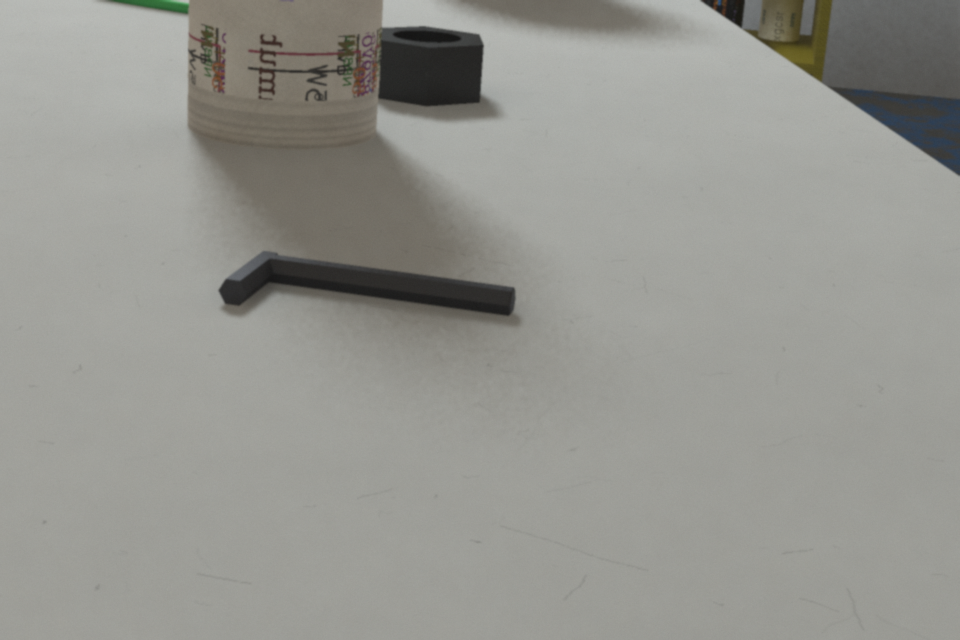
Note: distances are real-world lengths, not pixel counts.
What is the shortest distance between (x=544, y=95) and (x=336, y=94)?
12.6 centimetres

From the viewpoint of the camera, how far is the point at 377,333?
1.242 ft

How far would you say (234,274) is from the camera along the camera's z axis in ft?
1.286

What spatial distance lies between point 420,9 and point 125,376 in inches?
19.40

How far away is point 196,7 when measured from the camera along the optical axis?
532 mm

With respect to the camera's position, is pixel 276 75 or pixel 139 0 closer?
pixel 276 75

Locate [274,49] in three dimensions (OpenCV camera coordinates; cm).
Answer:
(-6.1, -8.0, 52.2)

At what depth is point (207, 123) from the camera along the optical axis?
1.765 feet

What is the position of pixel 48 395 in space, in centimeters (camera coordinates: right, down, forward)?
(-8.1, 1.4, 33.2)

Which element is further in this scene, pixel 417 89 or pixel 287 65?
pixel 417 89

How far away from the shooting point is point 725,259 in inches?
17.77

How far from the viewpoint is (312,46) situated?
0.524 meters

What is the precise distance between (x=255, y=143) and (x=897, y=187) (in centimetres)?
19.6

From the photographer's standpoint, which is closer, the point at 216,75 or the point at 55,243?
the point at 55,243

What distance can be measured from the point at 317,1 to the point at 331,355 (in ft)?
0.614

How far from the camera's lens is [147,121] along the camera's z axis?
1.823ft

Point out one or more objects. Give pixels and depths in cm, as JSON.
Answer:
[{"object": "hex key", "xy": [365, 284], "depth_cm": 40.0}]

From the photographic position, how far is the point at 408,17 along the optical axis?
786mm
